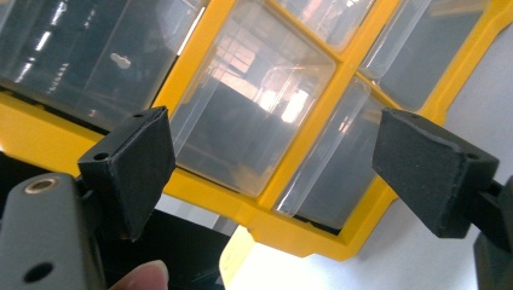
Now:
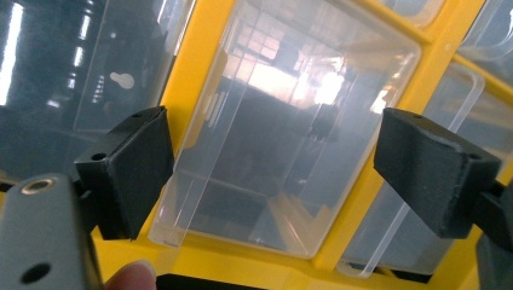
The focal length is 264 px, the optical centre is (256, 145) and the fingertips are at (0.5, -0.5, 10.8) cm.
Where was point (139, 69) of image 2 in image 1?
[137, 56]
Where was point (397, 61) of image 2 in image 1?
[323, 72]
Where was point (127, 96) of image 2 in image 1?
[122, 74]
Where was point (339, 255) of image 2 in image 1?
[274, 200]
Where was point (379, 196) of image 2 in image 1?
[300, 169]
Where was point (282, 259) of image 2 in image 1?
[236, 194]
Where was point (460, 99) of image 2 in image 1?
[354, 103]
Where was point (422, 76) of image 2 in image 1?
[335, 84]
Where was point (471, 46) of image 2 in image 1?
[365, 67]
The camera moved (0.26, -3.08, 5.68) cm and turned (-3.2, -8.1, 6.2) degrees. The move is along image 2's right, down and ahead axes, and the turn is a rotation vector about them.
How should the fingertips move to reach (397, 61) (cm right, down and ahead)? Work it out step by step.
In image 1: (323, 72)
Lens distortion: small
Corrected for the turn = (323, 72) rotated by (3.2, 8.1, -6.2) degrees = (356, 43)
Shift in x = 356 − 397 = -41 px
Pixels from centre = 356 − 256 = 100 px
Depth = (focal length × move right − pixels from centre × move ahead) ÷ shift = (264 × 0.26 − 100 × 5.68) ÷ (-41) = (68.64 − 568) ÷ (-41) = -499.36 ÷ (-41) = 12.2 cm
Right of the camera = (x − centre x) × depth ÷ focal length = (397 − 256) × 12.2 ÷ 264 = 6.5 cm
Down from the camera = (y − centre y) × depth ÷ focal length = (61 − 145) × 12.2 ÷ 264 = -3.9 cm
From the fingertips = (right, down, depth) − fingertips = (6.5, -3.9, 12.2) − (0.5, -0.5, 10.8) = (6.0, -3.4, 1.4) cm
Between the fingers? no
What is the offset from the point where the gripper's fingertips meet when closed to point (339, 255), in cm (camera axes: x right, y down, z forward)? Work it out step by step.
In image 1: (274, 200)
Lens distortion: small
Corrected for the turn = (274, 200) rotated by (3.2, 8.1, -6.2) degrees = (317, 181)
Shift in y = 181 − 255 = -74 px
Pixels from centre = 181 − 145 = 36 px
Depth = (focal length × move down − pixels from centre × move ahead) ÷ shift = (264 × (-3.08) − 36 × 5.68) ÷ (-74) = (-813.12 − 204.48) ÷ (-74) = -1017.6 ÷ (-74) = 13.8 cm
Right of the camera = (x − centre x) × depth ÷ focal length = (339 − 256) × 13.8 ÷ 264 = 4.3 cm
Down from the camera = (y − centre y) × depth ÷ focal length = (255 − 145) × 13.8 ÷ 264 = 5.8 cm
From the fingertips = (right, down, depth) − fingertips = (4.3, 5.8, 13.8) − (0.5, -0.5, 10.8) = (3.8, 6.3, 3.0) cm
Between the fingers? no
